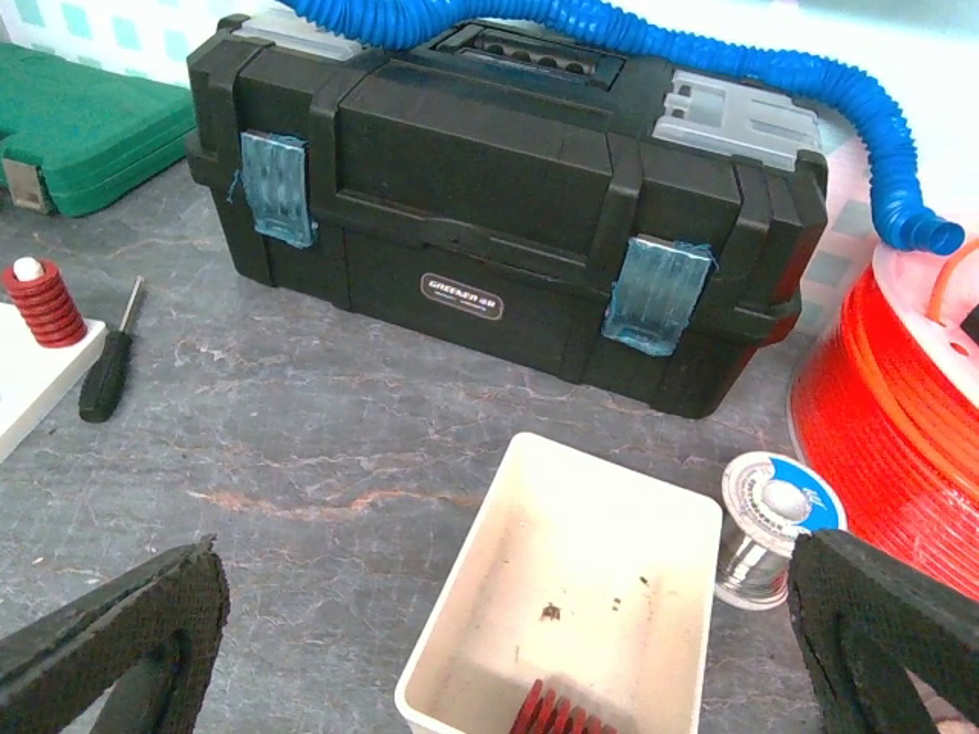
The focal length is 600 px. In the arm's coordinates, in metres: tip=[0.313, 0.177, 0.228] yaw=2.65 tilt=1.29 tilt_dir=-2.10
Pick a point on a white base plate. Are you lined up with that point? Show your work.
White base plate: at (39, 375)
Where the gripper would land if it went straight down: below the image
Error right in the image: about -0.262 m
Error up in the image: about 0.211 m
Image right, in the arm's axes = (cos(yaw), sin(yaw)) = (cos(2.65), sin(2.65)) = (-0.882, 0.472)
Image up, in the arm's axes = (-sin(yaw), cos(yaw)) = (-0.472, -0.882)
Move = error right * image right + error up * image up = -0.262 * (-0.882, 0.472) + 0.211 * (-0.472, -0.882) = (0.131, -0.310) m
Target = tip + move = (0.313, 0.177) + (0.131, -0.310) = (0.444, -0.133) m
Length of the move = sqrt(0.131^2 + (-0.310)^2) = 0.337 m
Lined up (within 0.02 m)? 0.337 >= 0.02, so no
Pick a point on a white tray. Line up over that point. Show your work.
White tray: at (575, 534)
Where the gripper would land if it went straight down: below the image
Error right in the image: about 0.071 m
Error up in the image: about 0.130 m
Image right, in the arm's axes = (cos(yaw), sin(yaw)) = (cos(2.65), sin(2.65)) = (-0.882, 0.472)
Image up, in the arm's axes = (-sin(yaw), cos(yaw)) = (-0.472, -0.882)
Move = error right * image right + error up * image up = 0.071 * (-0.882, 0.472) + 0.130 * (-0.472, -0.882) = (-0.124, -0.081) m
Target = tip + move = (0.313, 0.177) + (-0.124, -0.081) = (0.189, 0.096) m
Length of the move = sqrt((-0.124)^2 + (-0.081)^2) = 0.148 m
Lined up already (within 0.02 m)? 0.148 >= 0.02, so no
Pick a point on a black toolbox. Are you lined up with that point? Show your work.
Black toolbox: at (586, 214)
Where the gripper would land if it went straight down: below the image
Error right in the image: about 0.059 m
Error up in the image: about 0.250 m
Image right, in the arm's axes = (cos(yaw), sin(yaw)) = (cos(2.65), sin(2.65)) = (-0.882, 0.472)
Image up, in the arm's axes = (-sin(yaw), cos(yaw)) = (-0.472, -0.882)
Move = error right * image right + error up * image up = 0.059 * (-0.882, 0.472) + 0.250 * (-0.472, -0.882) = (-0.170, -0.193) m
Target = tip + move = (0.313, 0.177) + (-0.170, -0.193) = (0.143, -0.016) m
Length of the move = sqrt((-0.170)^2 + (-0.193)^2) = 0.257 m
Lined up (within 0.02 m)? 0.257 >= 0.02, so no
